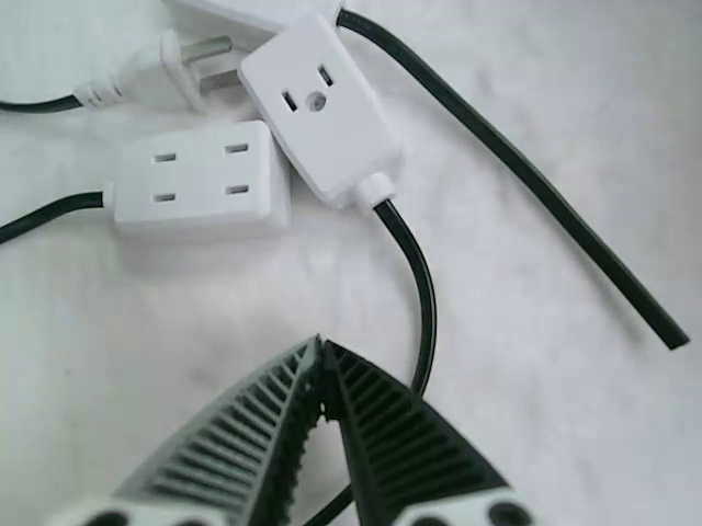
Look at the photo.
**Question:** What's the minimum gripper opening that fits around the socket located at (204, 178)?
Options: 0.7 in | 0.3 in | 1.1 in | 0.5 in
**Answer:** 1.1 in

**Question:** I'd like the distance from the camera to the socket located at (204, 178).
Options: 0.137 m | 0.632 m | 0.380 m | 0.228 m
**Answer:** 0.137 m

